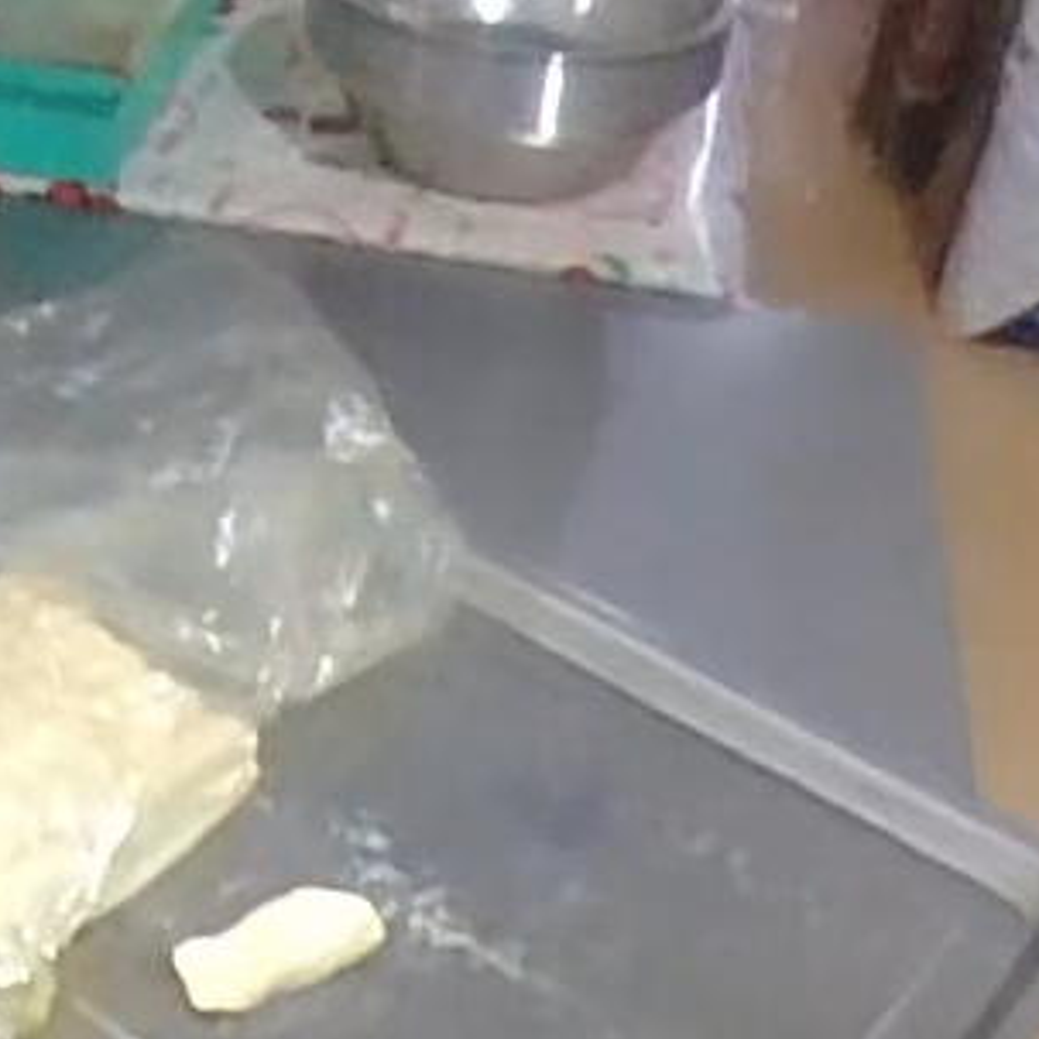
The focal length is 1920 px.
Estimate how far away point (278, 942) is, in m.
0.66
